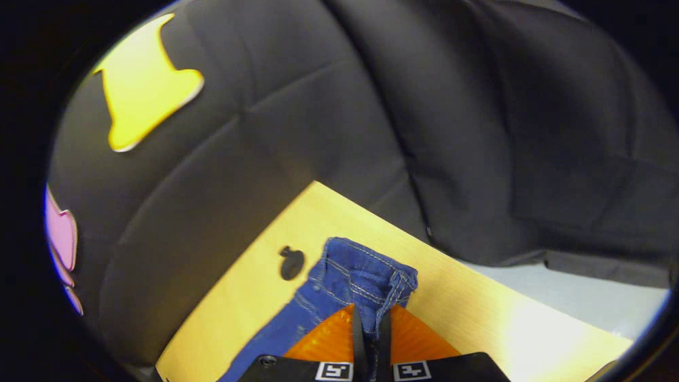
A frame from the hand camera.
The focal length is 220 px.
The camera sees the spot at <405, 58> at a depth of 32 centimeters.
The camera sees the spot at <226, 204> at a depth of 34 centimeters.
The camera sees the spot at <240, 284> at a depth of 32 centimeters.
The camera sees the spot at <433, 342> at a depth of 7 centimeters.
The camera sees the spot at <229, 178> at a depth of 33 centimeters.
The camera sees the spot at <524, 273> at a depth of 60 centimeters.
